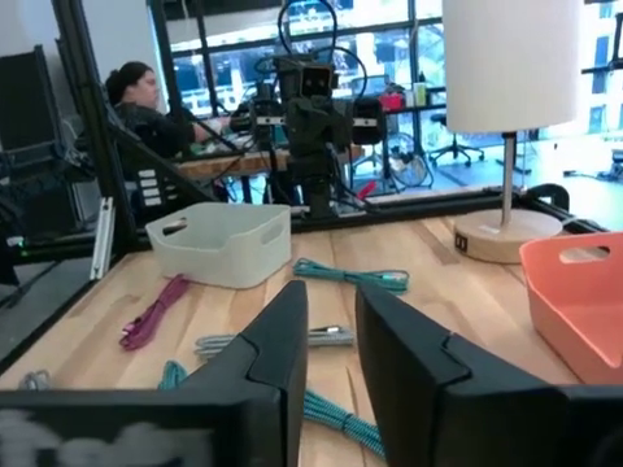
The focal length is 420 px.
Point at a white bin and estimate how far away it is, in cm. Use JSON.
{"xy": [230, 248], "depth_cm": 55.4}
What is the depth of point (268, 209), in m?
0.662
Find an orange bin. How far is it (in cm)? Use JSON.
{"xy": [622, 309], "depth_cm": 41.0}
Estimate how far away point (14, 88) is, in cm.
349.3
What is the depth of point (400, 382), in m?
0.080
